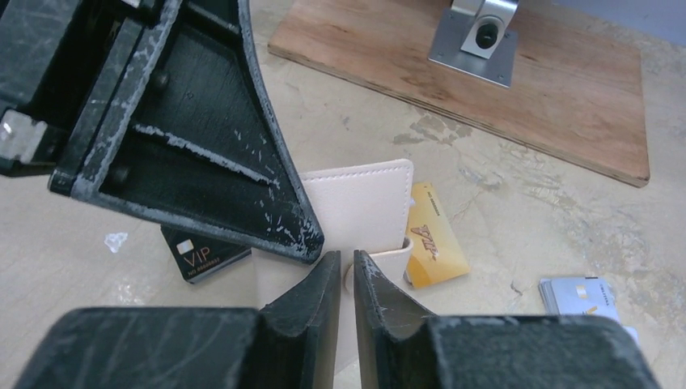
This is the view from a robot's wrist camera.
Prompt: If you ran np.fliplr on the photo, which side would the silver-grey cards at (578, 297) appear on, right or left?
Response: left

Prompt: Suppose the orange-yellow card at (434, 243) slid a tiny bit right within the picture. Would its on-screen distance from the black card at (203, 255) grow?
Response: yes

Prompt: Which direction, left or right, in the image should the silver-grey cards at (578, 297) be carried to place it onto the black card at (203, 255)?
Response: left

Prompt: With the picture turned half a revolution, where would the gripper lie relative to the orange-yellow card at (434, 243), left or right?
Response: right

